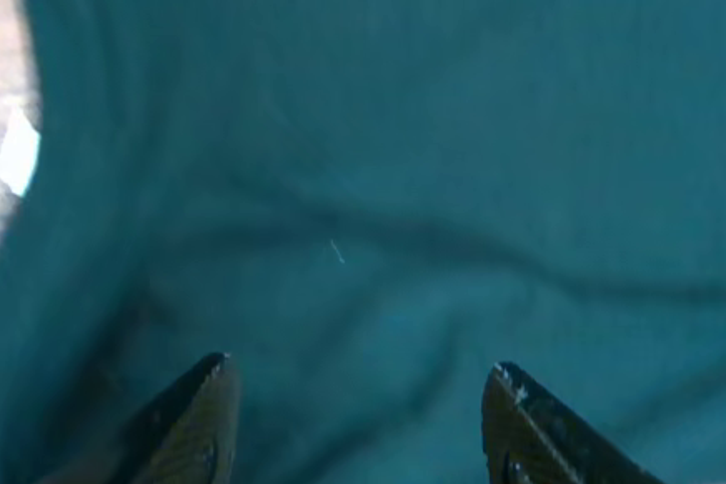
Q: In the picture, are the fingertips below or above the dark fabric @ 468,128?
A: below
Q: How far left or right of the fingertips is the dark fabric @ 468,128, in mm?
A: right by 49
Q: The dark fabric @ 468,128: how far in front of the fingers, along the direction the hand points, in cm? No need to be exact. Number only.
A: 17
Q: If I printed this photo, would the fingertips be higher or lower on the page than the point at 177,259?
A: lower
